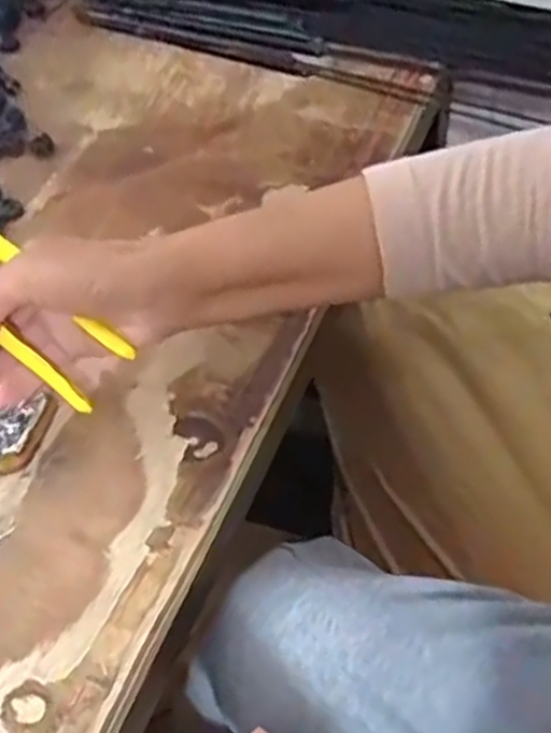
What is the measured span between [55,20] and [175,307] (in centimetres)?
44.7

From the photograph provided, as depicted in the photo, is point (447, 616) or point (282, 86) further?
point (282, 86)

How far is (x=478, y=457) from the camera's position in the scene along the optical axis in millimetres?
815

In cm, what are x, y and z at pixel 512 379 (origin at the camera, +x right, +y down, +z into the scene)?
(24.5, 1.6, 80.2)

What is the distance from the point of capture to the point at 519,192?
1.225 feet

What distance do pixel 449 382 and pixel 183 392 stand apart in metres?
0.412

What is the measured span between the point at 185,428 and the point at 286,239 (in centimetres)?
13.7

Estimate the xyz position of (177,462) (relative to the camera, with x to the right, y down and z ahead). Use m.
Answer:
(-0.057, 0.056, 0.436)

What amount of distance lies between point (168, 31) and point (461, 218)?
418 millimetres

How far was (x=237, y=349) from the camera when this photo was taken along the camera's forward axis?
483 millimetres

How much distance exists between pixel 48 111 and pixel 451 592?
1.582ft

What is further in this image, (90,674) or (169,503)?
(169,503)

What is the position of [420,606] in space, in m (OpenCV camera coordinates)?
(0.083, 0.139, 0.433)

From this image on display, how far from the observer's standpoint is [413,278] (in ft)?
1.303

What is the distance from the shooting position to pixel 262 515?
1182 millimetres

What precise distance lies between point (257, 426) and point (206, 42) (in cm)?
38.4

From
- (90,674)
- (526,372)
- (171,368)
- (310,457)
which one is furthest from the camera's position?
(310,457)

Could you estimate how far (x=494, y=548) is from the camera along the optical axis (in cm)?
82.6

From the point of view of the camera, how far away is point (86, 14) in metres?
0.711

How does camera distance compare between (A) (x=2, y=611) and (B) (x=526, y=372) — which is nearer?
(A) (x=2, y=611)

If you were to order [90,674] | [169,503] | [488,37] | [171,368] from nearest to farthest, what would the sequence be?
[90,674] → [169,503] → [171,368] → [488,37]

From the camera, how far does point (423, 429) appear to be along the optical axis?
81.9 cm

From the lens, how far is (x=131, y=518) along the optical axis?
419 millimetres
